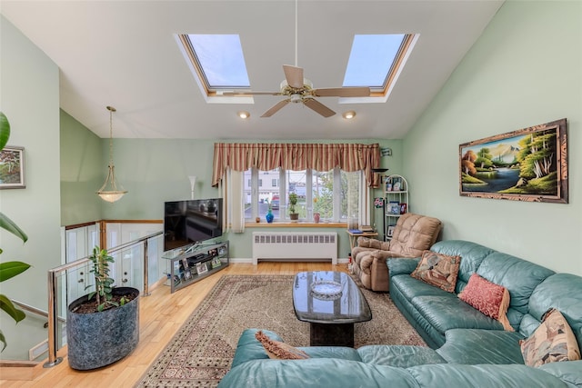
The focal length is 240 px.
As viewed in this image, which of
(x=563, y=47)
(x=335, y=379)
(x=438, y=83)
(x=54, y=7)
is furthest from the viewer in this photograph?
(x=438, y=83)

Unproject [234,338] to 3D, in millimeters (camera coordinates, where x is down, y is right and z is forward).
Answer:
(1410, -554, 2334)

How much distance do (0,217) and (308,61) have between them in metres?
3.01

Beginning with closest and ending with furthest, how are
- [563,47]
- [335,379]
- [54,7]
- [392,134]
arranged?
[335,379]
[563,47]
[54,7]
[392,134]

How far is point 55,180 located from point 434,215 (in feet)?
16.7

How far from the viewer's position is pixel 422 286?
255 centimetres

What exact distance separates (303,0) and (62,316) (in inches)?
166

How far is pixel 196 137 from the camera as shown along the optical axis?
15.2 feet

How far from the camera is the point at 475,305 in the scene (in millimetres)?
2104

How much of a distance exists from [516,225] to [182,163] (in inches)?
197

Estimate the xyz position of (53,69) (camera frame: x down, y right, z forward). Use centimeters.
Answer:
(-149, -284, 286)

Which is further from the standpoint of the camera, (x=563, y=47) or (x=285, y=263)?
(x=285, y=263)

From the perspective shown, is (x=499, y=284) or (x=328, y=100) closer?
(x=499, y=284)

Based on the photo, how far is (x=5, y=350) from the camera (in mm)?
2383

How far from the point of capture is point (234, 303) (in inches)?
119

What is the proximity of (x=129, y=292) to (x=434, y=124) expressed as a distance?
4.43 meters

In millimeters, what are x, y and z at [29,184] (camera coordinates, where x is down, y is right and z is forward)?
(-99, -2833, 2594)

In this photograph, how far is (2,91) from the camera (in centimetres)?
239

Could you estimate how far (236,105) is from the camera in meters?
3.73

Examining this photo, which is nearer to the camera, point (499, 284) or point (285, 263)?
point (499, 284)

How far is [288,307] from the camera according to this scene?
2.92 metres

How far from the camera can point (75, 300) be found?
83.0 inches

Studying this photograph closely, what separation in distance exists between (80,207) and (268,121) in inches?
144
